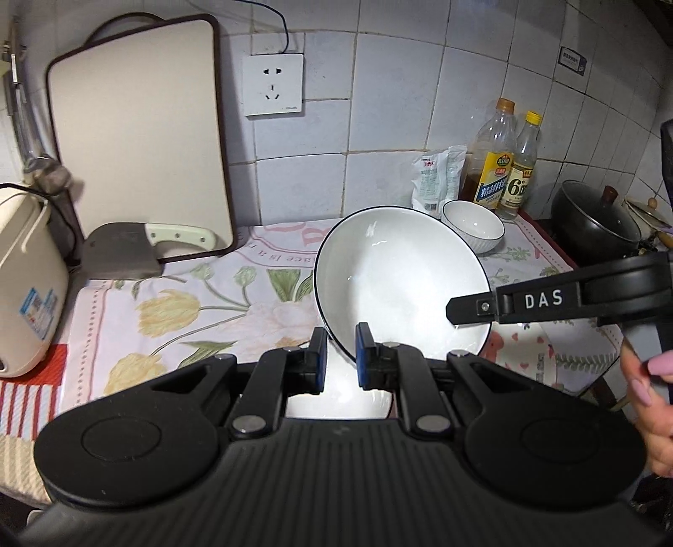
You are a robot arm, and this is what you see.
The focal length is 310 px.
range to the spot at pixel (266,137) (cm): 44.7
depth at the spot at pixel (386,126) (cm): 48.8
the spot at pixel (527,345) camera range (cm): 35.0
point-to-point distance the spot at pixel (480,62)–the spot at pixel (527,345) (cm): 46.9
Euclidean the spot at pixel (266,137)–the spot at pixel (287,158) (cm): 5.1
